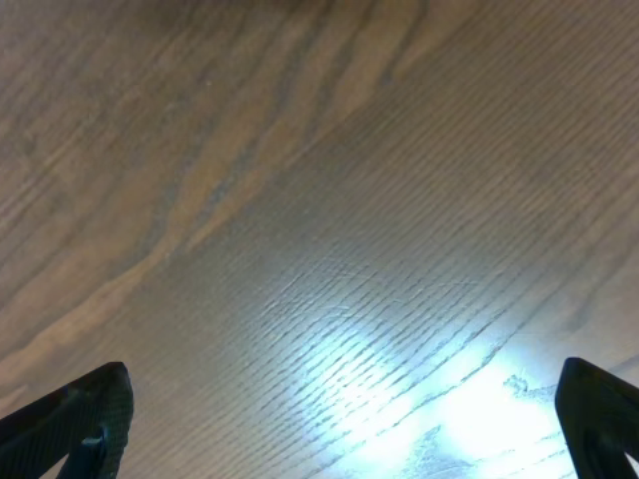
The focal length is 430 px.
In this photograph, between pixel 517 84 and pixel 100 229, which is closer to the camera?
pixel 517 84

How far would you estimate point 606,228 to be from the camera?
23.4cm

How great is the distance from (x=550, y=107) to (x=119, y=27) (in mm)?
234

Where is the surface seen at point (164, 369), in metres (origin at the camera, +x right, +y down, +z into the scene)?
(-0.097, 0.081, 0.274)

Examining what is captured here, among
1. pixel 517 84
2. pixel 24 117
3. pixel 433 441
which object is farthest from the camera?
pixel 433 441

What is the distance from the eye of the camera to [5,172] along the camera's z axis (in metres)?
0.255

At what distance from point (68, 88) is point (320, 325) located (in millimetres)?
194

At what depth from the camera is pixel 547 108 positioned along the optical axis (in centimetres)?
22.4

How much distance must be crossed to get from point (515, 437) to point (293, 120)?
23.7cm

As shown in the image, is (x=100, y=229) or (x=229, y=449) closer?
(x=100, y=229)

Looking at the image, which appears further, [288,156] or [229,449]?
[229,449]

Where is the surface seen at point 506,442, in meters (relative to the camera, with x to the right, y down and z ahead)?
(0.119, 0.129, 0.267)

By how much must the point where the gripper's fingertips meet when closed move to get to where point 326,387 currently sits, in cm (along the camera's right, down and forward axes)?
(0.0, 5.8, 17.3)

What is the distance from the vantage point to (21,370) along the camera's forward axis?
0.283 meters

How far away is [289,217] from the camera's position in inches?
9.75

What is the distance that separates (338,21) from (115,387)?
0.665 ft

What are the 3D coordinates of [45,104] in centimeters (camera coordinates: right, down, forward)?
(-15.2, -7.5, 24.5)

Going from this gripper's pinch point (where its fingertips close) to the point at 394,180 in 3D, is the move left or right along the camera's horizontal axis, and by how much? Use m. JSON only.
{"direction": "right", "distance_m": 0.037}

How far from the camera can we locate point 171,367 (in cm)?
27.4

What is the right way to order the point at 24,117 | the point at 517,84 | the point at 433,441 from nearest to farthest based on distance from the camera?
the point at 517,84 → the point at 24,117 → the point at 433,441

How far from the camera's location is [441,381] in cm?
26.2

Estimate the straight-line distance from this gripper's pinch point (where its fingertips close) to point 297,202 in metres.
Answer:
0.161

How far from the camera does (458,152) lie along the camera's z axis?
23.2 centimetres

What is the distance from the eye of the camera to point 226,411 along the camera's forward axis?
27.8 cm

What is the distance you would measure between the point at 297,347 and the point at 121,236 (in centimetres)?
12.3

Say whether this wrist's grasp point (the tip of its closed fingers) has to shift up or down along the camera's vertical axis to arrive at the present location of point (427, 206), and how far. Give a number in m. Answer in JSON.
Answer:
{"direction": "up", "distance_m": 0.053}

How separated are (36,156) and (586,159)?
30.8 cm
